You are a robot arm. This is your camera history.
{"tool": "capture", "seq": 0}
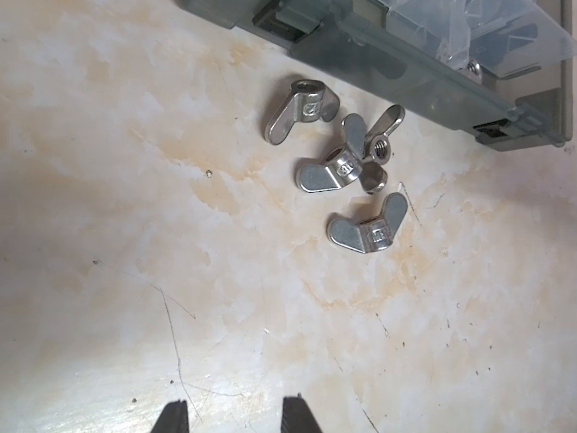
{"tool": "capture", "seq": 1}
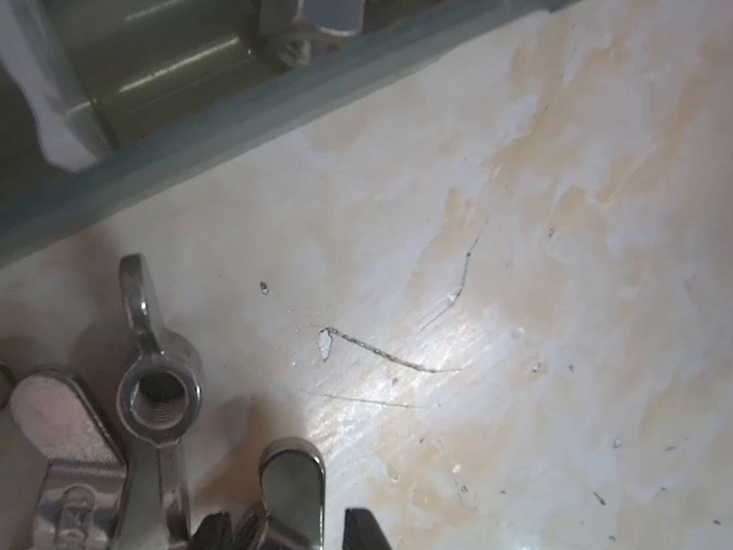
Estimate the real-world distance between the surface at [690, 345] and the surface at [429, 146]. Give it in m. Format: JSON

{"answer_m": 0.109}

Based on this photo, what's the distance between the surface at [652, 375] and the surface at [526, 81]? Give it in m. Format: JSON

{"answer_m": 0.095}

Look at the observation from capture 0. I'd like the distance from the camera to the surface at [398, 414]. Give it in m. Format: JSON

{"answer_m": 0.253}

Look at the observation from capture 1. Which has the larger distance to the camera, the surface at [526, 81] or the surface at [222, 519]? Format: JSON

{"answer": "surface at [526, 81]"}

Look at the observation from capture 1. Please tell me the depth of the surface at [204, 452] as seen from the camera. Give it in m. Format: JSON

{"answer_m": 0.104}

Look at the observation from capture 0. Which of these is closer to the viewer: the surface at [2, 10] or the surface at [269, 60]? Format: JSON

{"answer": "surface at [2, 10]"}

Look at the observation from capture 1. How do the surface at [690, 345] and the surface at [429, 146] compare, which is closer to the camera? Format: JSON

{"answer": "surface at [429, 146]"}

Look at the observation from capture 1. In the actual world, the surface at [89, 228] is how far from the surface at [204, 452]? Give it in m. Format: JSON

{"answer_m": 0.057}

